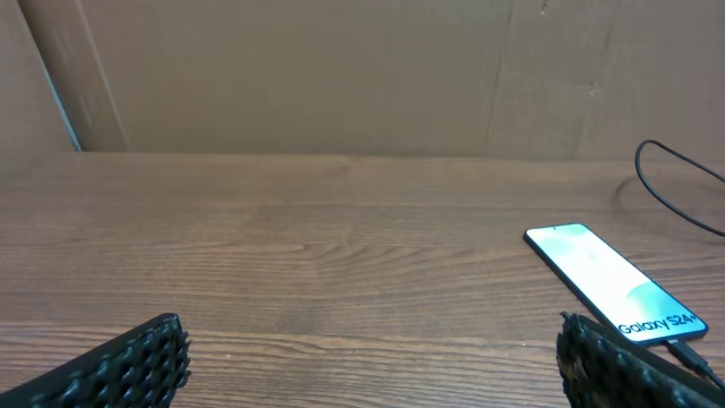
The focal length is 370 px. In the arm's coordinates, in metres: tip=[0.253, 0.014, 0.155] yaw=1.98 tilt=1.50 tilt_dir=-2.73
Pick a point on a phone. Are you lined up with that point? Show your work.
Phone: at (623, 296)
Where the gripper would land, going straight down: below the picture
Error right in the picture: about 0.234 m
Error up in the picture: about 0.175 m
Picture right, in the arm's axes = (cos(yaw), sin(yaw)) = (cos(1.98), sin(1.98)) = (-0.398, 0.917)
Picture up, in the arm's axes = (-sin(yaw), cos(yaw)) = (-0.917, -0.398)
Move = error right * picture right + error up * picture up = 0.234 * (-0.398, 0.917) + 0.175 * (-0.917, -0.398) = (-0.254, 0.145) m
New position = tip + move = (0.253, 0.014) + (-0.254, 0.145) = (-0.001, 0.159) m
Length of the move = sqrt((-0.254)^2 + 0.145^2) = 0.292 m
Lined up (within 0.02 m)? 0.292 >= 0.02, so no
